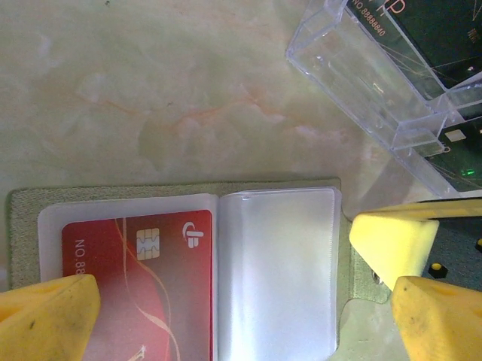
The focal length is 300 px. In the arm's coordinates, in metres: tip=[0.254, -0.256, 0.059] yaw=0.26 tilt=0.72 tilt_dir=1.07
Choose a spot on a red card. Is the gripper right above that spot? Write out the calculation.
Red card: at (139, 278)
Where the gripper would land: (195, 246)
Error right in the image ≈ -0.024 m
Error up in the image ≈ -0.010 m
Image right, in the arm's axes = (cos(yaw), sin(yaw)) = (cos(0.26), sin(0.26)) = (0.966, 0.257)
Image up, in the arm's axes = (-sin(yaw), cos(yaw)) = (-0.257, 0.966)
Move = error right × image right + error up × image up = -0.024 × (0.966, 0.257) + (-0.010) × (-0.257, 0.966) = (-0.021, -0.016) m
New position = tip + move = (0.254, -0.256) + (-0.021, -0.016) = (0.233, -0.272) m
Length of the move = √((-0.021)² + (-0.016)²) = 0.026 m
Lined up (within 0.02 m)? 0.026 ≥ 0.02, so no
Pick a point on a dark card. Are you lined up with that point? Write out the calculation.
Dark card: at (433, 37)
Where the gripper would land: (195, 246)
Error right in the image ≈ 0.108 m
Error up in the image ≈ 0.102 m
Image right, in the arm's axes = (cos(yaw), sin(yaw)) = (cos(0.26), sin(0.26)) = (0.966, 0.257)
Image up, in the arm's axes = (-sin(yaw), cos(yaw)) = (-0.257, 0.966)
Move = error right × image right + error up × image up = 0.108 × (0.966, 0.257) + 0.102 × (-0.257, 0.966) = (0.078, 0.126) m
New position = tip + move = (0.254, -0.256) + (0.078, 0.126) = (0.332, -0.130) m
Length of the move = √(0.078² + 0.126²) = 0.148 m
Lined up (within 0.02 m)? 0.148 ≥ 0.02, so no
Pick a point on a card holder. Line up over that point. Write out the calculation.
Card holder: at (275, 271)
Where the gripper would land: (195, 246)
Error right in the image ≈ 0.042 m
Error up in the image ≈ -0.016 m
Image right, in the arm's axes = (cos(yaw), sin(yaw)) = (cos(0.26), sin(0.26)) = (0.966, 0.257)
Image up, in the arm's axes = (-sin(yaw), cos(yaw)) = (-0.257, 0.966)
Move = error right × image right + error up × image up = 0.042 × (0.966, 0.257) + (-0.016) × (-0.257, 0.966) = (0.045, -0.005) m
New position = tip + move = (0.254, -0.256) + (0.045, -0.005) = (0.299, -0.261) m
Length of the move = √(0.045² + (-0.005)²) = 0.045 m
Lined up before the move (within 0.02 m)? 0.045 ≥ 0.02, so no
